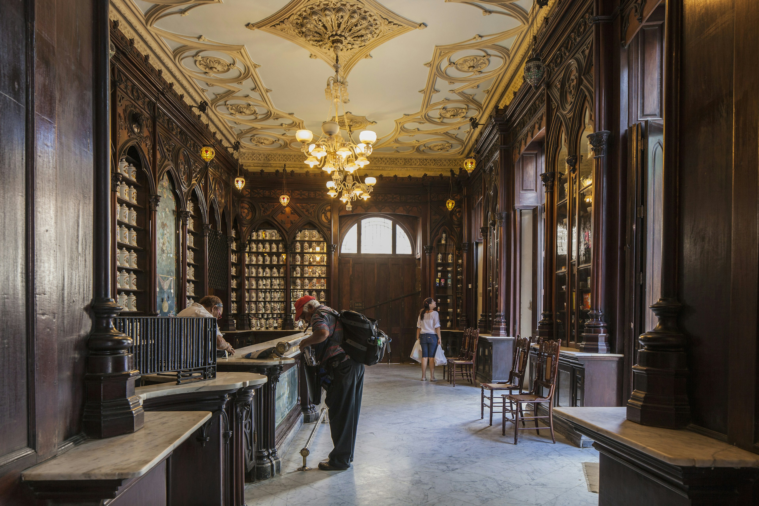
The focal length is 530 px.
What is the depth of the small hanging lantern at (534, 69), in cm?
559.0
